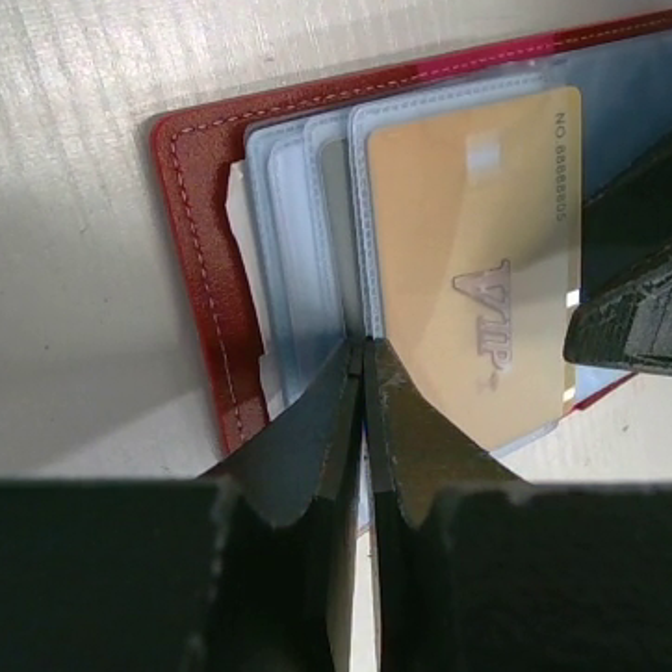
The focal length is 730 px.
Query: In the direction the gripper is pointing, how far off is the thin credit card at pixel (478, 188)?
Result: 3.0 cm
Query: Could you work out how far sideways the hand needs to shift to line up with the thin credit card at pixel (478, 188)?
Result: 2.5 cm right
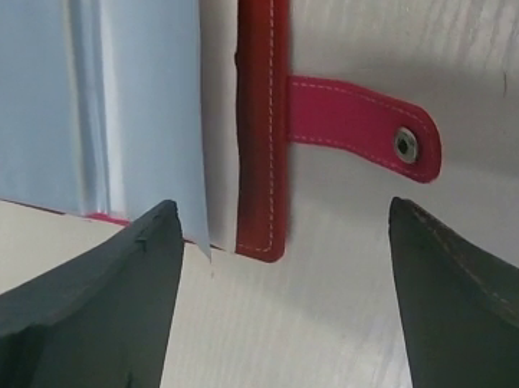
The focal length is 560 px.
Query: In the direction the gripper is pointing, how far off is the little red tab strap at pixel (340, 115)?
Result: 3.3 cm
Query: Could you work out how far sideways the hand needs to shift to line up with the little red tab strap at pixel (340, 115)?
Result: 1.6 cm right
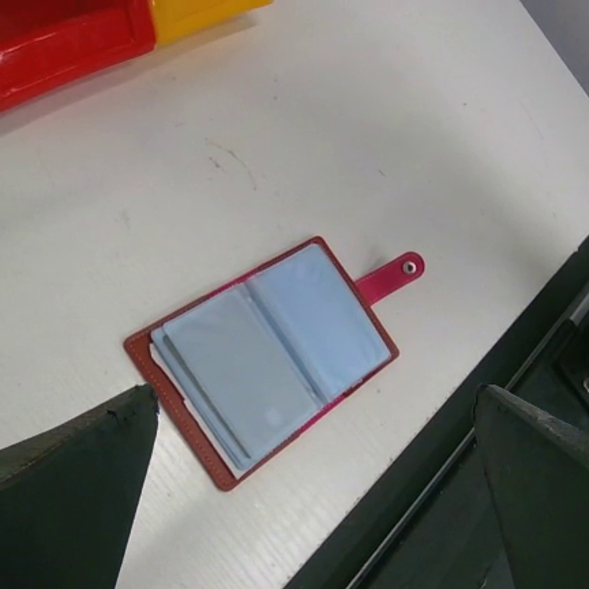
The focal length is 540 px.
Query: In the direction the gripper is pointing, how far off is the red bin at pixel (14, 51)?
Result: 20.3 cm
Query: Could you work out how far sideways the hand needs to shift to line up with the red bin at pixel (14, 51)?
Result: 15.5 cm left
